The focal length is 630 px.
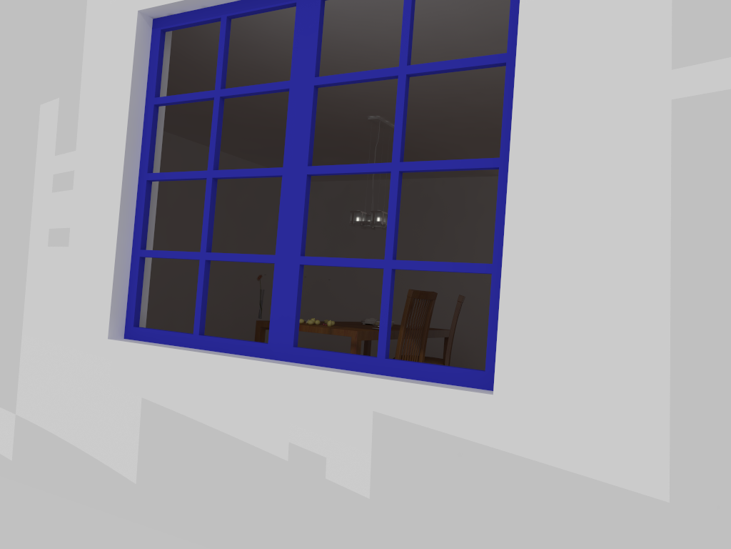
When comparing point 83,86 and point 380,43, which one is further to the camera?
point 380,43

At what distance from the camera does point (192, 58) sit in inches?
169

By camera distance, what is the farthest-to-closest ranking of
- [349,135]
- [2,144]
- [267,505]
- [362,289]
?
[362,289], [349,135], [2,144], [267,505]

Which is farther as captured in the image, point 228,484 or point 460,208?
point 460,208

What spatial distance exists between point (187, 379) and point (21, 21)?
2.10 m

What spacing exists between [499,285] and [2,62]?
283 cm

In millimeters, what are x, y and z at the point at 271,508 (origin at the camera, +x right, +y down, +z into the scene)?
(-331, 824, 2230)

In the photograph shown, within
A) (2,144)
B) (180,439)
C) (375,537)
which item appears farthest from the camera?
(2,144)

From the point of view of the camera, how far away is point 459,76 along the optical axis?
4250 millimetres

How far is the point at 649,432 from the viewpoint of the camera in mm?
1662

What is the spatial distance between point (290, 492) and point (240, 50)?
2.94 meters

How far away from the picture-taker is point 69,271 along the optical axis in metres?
2.86

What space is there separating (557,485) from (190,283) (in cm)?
561

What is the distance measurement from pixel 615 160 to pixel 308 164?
110cm

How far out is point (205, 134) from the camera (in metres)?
6.40

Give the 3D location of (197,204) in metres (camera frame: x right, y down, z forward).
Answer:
(-1.82, -0.76, 6.84)

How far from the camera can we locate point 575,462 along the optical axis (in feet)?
5.73

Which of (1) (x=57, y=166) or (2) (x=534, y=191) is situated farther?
(1) (x=57, y=166)

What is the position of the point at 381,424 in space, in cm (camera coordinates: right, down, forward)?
(5, 49, 204)

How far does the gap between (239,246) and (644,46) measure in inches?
243

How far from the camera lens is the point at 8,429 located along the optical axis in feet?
9.83

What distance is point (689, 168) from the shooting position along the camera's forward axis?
166 centimetres

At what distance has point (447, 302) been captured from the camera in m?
7.51
